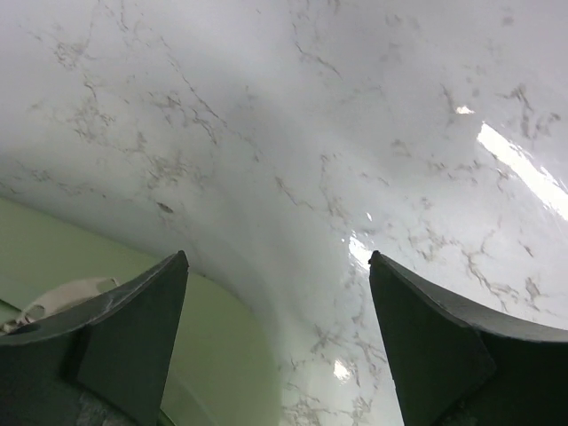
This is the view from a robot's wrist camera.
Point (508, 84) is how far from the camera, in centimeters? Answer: around 15.3 centimeters
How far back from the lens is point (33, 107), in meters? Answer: around 0.262 meters
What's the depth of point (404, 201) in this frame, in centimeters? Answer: around 18.6 centimeters
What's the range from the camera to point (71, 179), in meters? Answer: around 0.272 meters
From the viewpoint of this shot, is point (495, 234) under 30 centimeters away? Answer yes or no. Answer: yes
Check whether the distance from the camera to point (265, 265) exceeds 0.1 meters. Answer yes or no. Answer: yes
